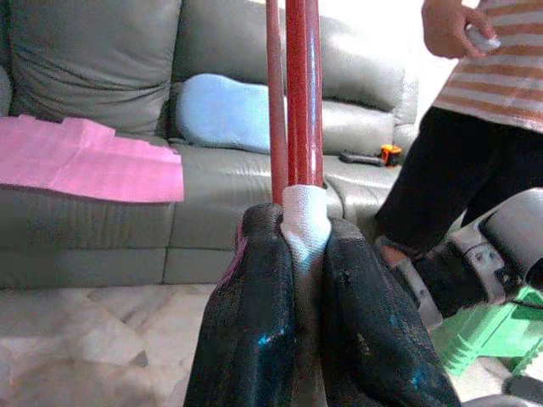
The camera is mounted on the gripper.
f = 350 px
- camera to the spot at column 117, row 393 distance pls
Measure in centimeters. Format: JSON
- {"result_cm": 86.5}
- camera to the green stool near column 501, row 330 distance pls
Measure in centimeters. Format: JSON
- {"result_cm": 106.5}
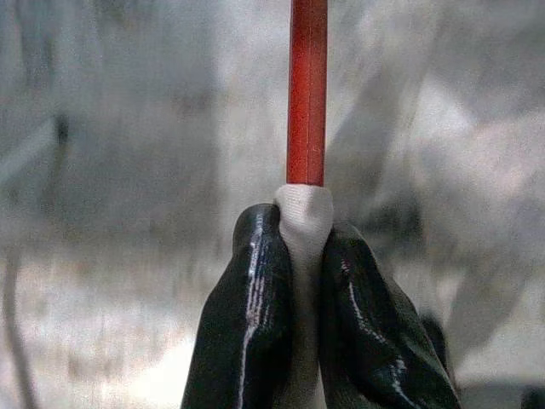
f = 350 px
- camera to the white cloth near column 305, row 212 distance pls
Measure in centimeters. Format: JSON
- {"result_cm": 7.6}
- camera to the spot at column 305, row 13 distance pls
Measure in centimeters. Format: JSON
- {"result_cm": 8.3}
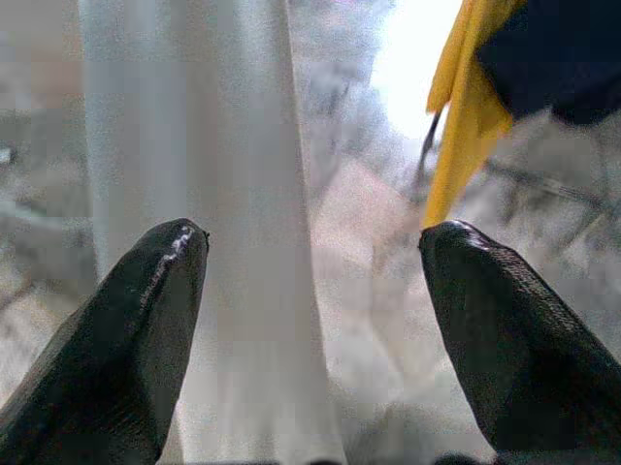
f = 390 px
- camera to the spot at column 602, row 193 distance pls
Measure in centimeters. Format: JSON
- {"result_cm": 111.9}
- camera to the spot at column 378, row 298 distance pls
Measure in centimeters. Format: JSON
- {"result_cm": 88.9}
